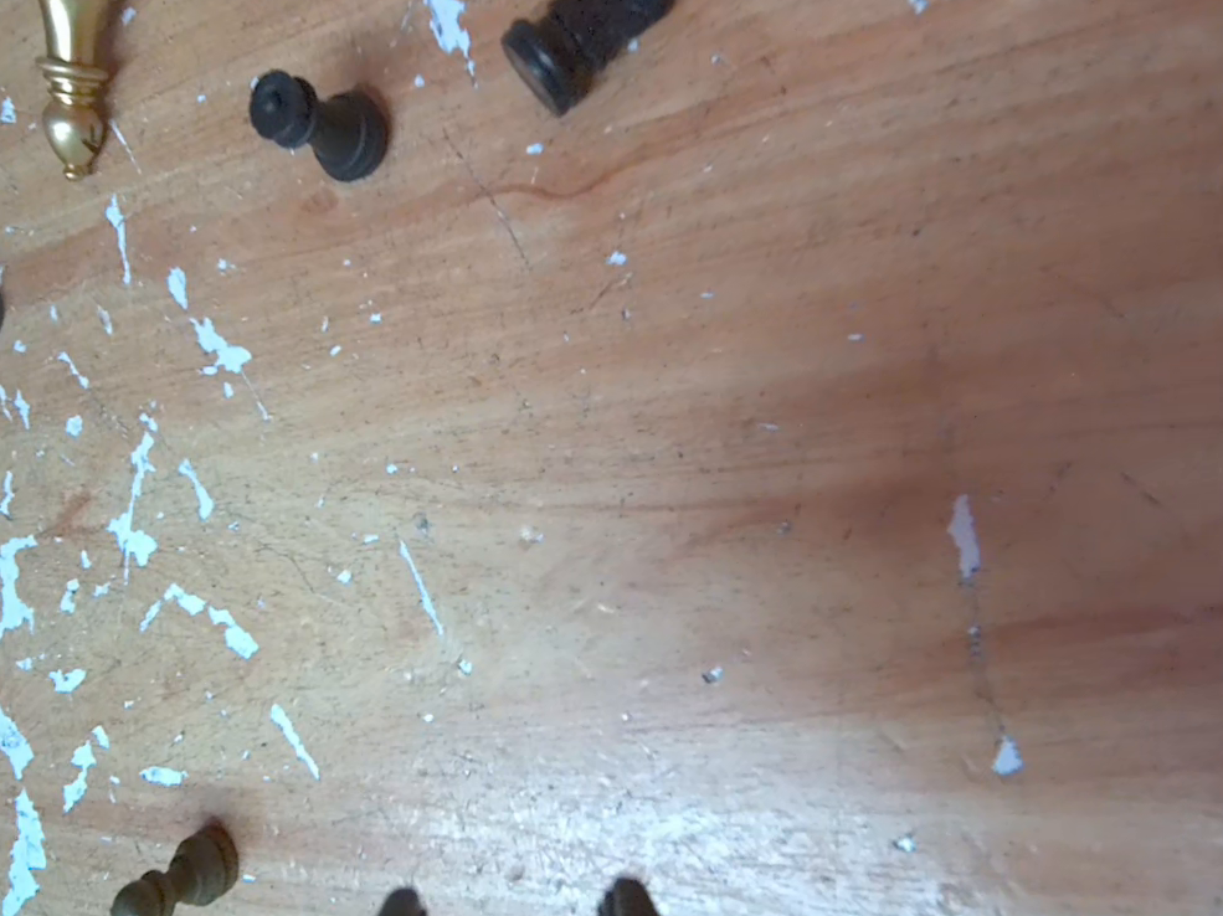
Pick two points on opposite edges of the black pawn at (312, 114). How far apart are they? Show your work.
True size ≈ 2.8 cm
Opposite edges: (257, 82), (382, 156)
Size in pixels = √((382 − 257)² + (156 − 82)²) = 145 px
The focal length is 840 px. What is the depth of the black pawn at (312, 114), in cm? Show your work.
Distance = focal length × true size / size in pixels = 840 × 2.8 / 145 = 16.2 cm
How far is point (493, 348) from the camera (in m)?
0.17
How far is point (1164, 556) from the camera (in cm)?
12.5
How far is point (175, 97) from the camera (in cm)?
20.7
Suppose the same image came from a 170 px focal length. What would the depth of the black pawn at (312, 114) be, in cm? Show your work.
Distance = focal length × true size / size in pixels = 170 × 2.8 / 145 = 3.3 cm
